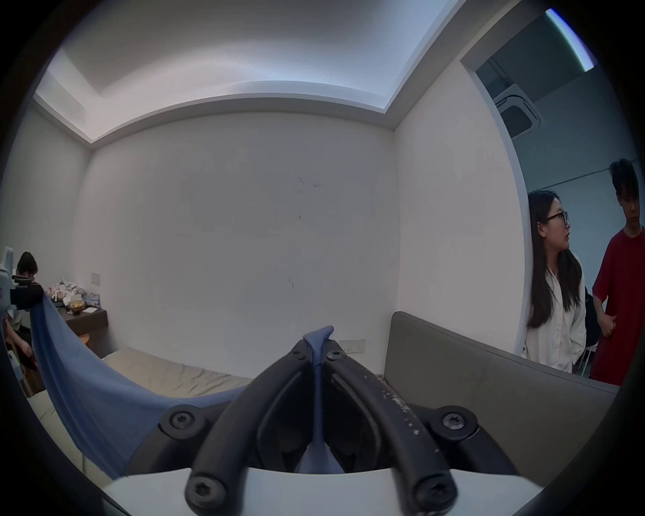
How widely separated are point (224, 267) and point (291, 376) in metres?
1.126

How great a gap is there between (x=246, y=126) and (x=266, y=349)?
153.0cm

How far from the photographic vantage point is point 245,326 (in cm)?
104.0

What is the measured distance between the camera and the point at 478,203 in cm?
57.2

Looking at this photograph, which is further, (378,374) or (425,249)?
(378,374)

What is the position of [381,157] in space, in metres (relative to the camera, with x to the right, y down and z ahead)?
(0.430, -0.737, 1.221)

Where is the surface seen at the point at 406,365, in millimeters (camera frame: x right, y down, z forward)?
(456, 579, 863)

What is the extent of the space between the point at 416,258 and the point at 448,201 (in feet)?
1.253

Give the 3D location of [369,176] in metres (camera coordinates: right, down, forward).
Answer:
(0.315, -0.557, 1.197)

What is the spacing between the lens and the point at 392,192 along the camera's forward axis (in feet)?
3.990

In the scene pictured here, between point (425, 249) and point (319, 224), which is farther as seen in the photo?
point (319, 224)

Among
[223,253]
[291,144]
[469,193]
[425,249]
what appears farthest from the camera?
[291,144]

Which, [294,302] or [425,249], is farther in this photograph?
[294,302]

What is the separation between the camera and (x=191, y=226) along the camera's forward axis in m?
1.018

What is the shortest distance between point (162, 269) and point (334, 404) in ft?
4.562

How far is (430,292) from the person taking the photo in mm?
862

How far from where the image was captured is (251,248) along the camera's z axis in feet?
3.511

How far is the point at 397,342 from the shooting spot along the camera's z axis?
1009mm

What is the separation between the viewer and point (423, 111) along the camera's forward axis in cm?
84.8

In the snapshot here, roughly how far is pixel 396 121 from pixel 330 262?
3.903 feet

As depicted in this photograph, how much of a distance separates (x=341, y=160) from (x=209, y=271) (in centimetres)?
110.8

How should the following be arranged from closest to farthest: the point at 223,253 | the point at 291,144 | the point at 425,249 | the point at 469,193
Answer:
the point at 469,193, the point at 425,249, the point at 223,253, the point at 291,144

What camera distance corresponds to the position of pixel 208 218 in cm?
103.7
